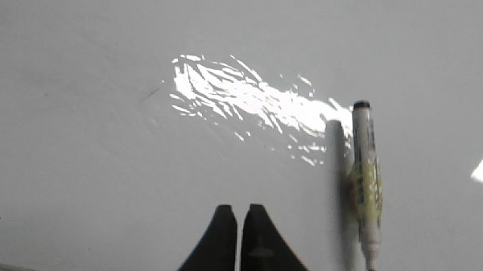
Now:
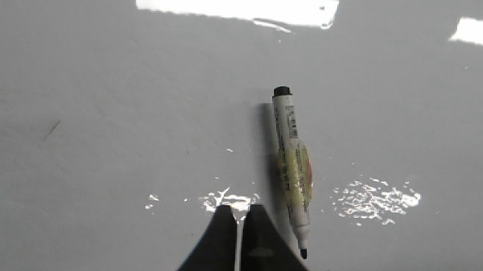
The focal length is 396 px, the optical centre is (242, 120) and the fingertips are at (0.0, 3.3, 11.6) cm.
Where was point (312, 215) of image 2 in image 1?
[384, 237]
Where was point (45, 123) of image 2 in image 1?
[146, 87]
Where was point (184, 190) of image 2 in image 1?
[257, 185]
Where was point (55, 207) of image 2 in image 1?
[138, 165]
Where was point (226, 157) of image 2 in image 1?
[300, 163]
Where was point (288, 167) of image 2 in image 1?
[364, 178]
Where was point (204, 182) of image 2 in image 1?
[278, 182]
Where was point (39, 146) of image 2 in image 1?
[136, 106]
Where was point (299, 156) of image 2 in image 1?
[376, 169]
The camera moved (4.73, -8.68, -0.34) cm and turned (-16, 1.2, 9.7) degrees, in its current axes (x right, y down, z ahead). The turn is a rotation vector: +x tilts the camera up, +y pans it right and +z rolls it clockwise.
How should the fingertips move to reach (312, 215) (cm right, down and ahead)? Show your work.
Same point in image 1: (384, 237)
Lens distortion: small
With the camera's turn undone = (384, 237) rotated by (16, -1.2, -9.7) degrees = (378, 100)
Disparity in y = 100 − 215 = -115 px
Pixels from centre = 100 − 120 = -20 px
Depth = (focal length × move down − pixels from centre × move ahead) / disparity = (396 × (-8.68) − (-20) × (-0.34)) / (-115) = (-3437.28 − 6.8) / (-115) = -3444.08 / (-115) = 29.9 cm
Right of the camera = (x − centre x) × depth / focal length = (312 − 242) × 29.9 / 396 = 5.3 cm
Down from the camera = (y − centre y) × depth / focal length = (215 − 120) × 29.9 / 396 = 7.2 cm
From the fingertips = (right, down, depth) − fingertips = (5.3, 7.2, 29.9) − (0.0, 3.3, 11.6) = (5.3, 3.9, 18.3) cm
Is that point where the fingertips would close? no
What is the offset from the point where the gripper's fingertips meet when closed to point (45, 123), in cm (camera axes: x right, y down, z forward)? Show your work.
Same point in image 1: (146, 87)
Lens distortion: small
With the camera's turn undone = (146, 87) rotated by (16, -1.2, -9.7) degrees = (117, -11)
Disparity in y = -11 − 123 = -134 px
Pixels from centre = -11 − 120 = -131 px
Depth = (focal length × move down − pixels from centre × move ahead) / disparity = (396 × (-8.68) − (-131) × (-0.34)) / (-134) = (-3437.28 − 44.54) / (-134) = -3481.82 / (-134) = 26.0 cm
Right of the camera = (x − centre x) × depth / focal length = (45 − 242) × 26.0 / 396 = -12.9 cm
Down from the camera = (y − centre y) × depth / focal length = (123 − 120) × 26.0 / 396 = 0.2 cm
From the fingertips = (right, down, depth) − fingertips = (-12.9, 0.2, 26.0) − (0.0, 3.3, 11.6) = (-12.9, -3.1, 14.4) cm
Is that point where the fingertips would close? no
